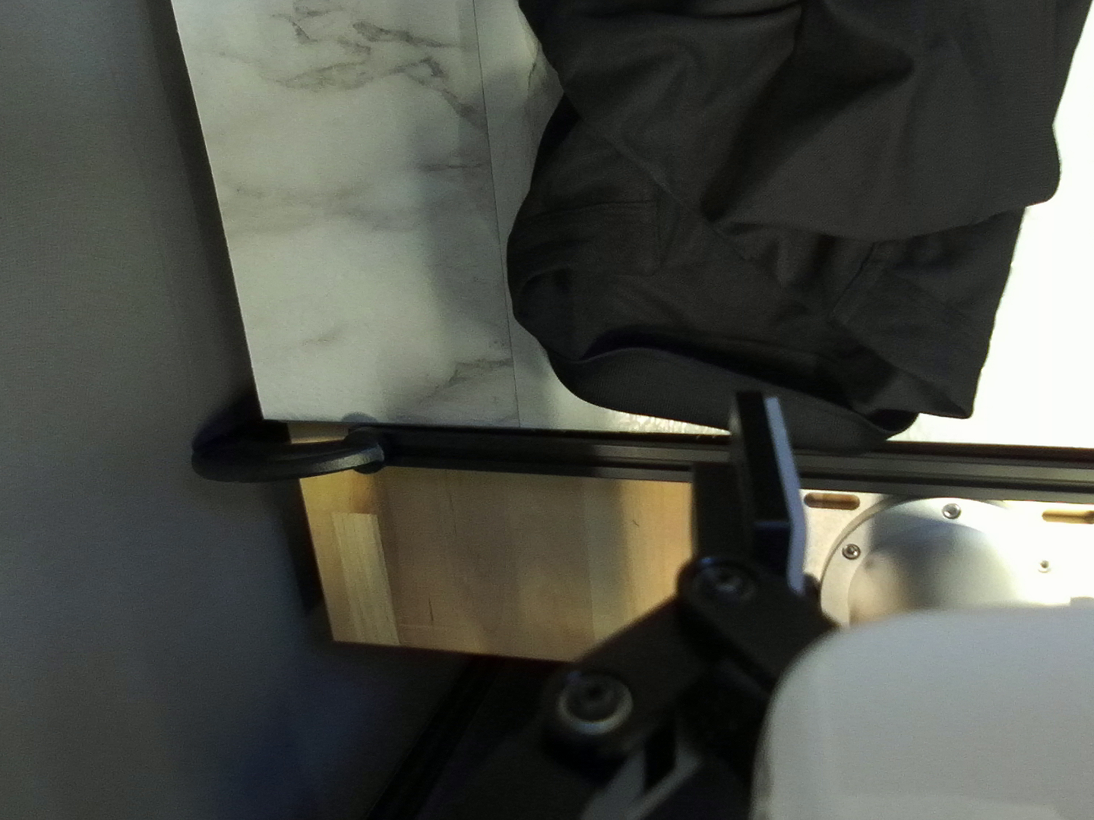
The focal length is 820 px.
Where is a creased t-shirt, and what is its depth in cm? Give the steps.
Location: (798, 158)
Opposite edges: (514, 224), (1019, 224)
Apparent span = 1019 - 514 = 505 px
True span: about 21.4 cm
Distance from the camera = focal length * true span / apparent span = 820 * 21.4 / 505 = 34.7 cm
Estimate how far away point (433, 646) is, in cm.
52.9
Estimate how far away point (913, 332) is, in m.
0.349
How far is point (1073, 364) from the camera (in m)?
0.385
